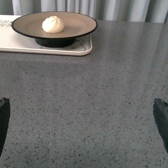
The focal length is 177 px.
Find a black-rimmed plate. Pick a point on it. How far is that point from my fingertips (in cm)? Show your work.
Where the fingertips would meet: at (77, 103), depth: about 10.0 cm
Black-rimmed plate: at (76, 23), depth: about 51.7 cm
Forward = object depth - fingertip depth = 51.7 - 10.0 = 41.7 cm
Right of the fingertips: about 3.1 cm
Down from the fingertips: about -14.0 cm
Total distance = sqrt(forward^2 + right^2 + down^2) = sqrt(41.7^2 + 3.1^2 + (-14.0)^2) = 44.1 cm
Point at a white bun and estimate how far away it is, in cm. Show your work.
Position in the image: (53, 24)
Opposite edges: (42, 24), (63, 24)
Apparent span = 63 - 42 = 21 px
True span: about 5.7 cm
Distance from the camera = focal length * true span / apparent span = 177 * 5.7 / 21 = 48.0 cm
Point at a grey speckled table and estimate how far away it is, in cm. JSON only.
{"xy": [99, 84], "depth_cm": 32.6}
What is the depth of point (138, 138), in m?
0.226
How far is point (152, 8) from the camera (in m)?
0.676
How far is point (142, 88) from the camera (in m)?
0.316
